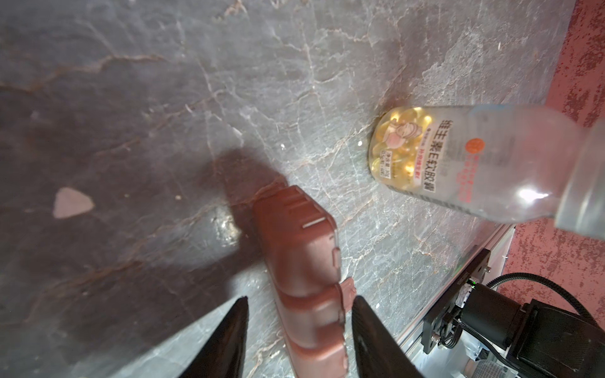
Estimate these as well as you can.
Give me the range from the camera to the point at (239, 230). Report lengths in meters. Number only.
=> 0.097
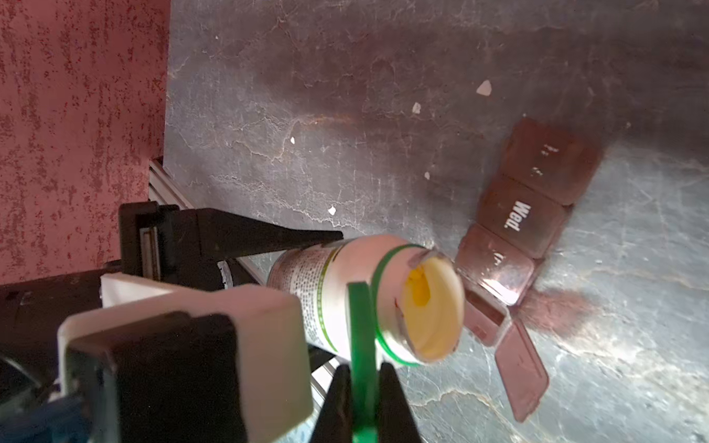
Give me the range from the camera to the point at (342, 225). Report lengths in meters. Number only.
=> 0.305
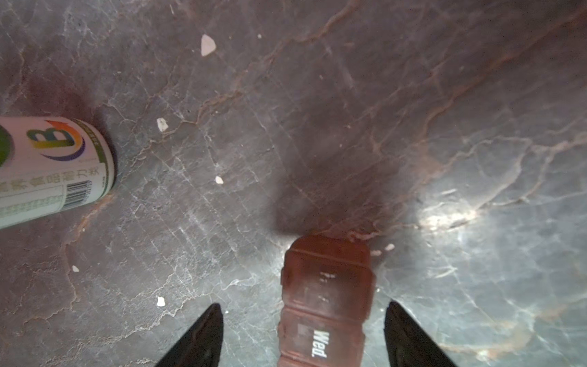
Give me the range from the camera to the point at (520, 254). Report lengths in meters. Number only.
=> 0.096
